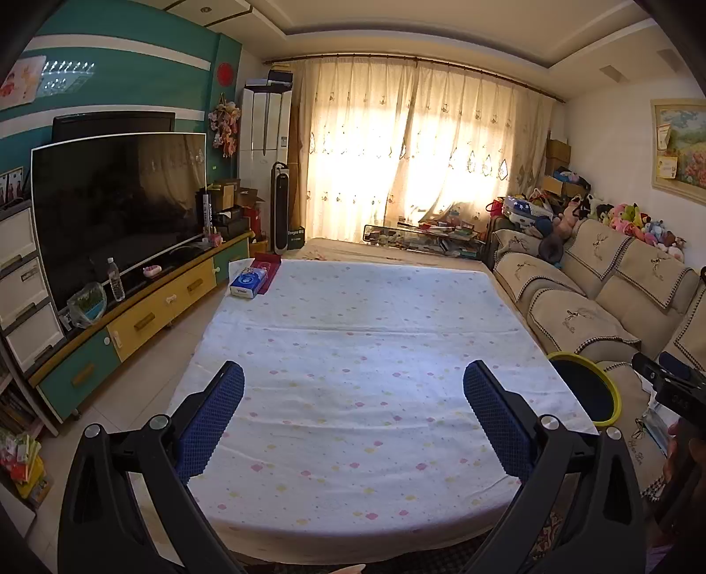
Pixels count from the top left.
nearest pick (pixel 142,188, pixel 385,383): pixel 385,383
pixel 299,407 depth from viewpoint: 29.4 centimetres
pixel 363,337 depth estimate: 42.9 centimetres
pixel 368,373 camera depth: 35.7 centimetres
